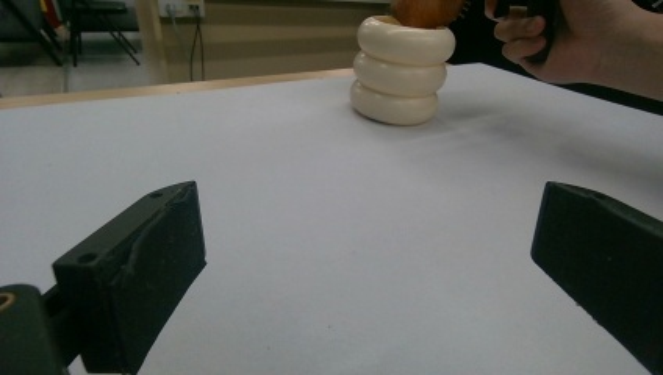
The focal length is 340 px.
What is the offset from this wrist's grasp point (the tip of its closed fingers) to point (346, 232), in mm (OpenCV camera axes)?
(0, 27, 111)

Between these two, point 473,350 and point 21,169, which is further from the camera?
point 21,169

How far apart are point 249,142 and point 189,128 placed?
6.3 centimetres

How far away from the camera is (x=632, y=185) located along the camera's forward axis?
1.031 feet

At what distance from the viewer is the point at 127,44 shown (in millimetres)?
2820

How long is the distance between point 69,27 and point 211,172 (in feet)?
11.553

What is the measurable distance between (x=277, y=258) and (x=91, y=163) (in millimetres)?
175

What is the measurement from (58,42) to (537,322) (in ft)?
12.723

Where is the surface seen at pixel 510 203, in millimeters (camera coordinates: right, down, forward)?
(142, 13, 269)

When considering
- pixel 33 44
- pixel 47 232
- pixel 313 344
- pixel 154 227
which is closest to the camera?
pixel 154 227

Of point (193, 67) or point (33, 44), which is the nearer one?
point (193, 67)

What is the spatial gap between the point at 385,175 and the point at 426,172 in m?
0.039

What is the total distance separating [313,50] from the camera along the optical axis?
65.97 inches

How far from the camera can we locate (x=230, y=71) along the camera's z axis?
5.046 ft

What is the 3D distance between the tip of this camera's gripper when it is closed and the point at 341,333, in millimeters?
85

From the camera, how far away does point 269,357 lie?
0.493 feet

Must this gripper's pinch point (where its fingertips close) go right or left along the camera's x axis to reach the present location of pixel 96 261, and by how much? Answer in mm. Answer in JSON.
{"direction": "left", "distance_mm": 49}

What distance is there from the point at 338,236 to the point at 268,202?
5.8 cm

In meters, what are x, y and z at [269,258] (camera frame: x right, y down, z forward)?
(-0.036, 0.041, 0.198)

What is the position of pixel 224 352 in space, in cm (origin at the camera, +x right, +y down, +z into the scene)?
(-4.8, 7.3, 15.0)

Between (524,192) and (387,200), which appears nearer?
(387,200)

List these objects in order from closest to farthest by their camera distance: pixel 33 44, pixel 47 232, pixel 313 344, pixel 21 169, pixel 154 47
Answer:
pixel 313 344
pixel 47 232
pixel 21 169
pixel 154 47
pixel 33 44

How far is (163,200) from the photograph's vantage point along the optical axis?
78 millimetres

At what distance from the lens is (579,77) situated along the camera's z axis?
32.0cm

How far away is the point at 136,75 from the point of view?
2.455 metres

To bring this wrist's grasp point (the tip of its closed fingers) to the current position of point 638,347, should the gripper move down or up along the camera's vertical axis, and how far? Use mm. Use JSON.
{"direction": "down", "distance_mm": 32}

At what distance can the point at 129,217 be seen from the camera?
71 mm
